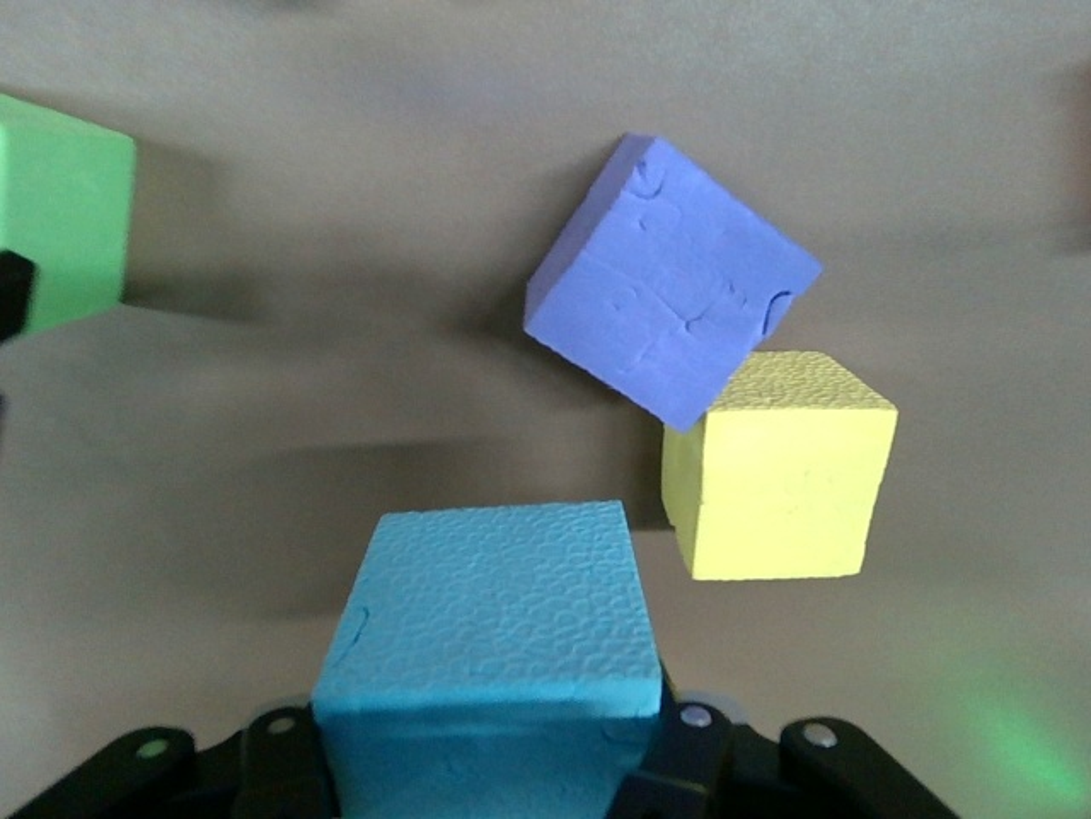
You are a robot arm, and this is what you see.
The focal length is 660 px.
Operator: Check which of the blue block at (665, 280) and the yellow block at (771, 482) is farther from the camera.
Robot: The yellow block.
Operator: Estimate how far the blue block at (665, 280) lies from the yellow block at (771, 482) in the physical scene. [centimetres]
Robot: About 7.4 cm.
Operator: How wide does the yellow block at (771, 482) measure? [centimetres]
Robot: About 7.6 cm.
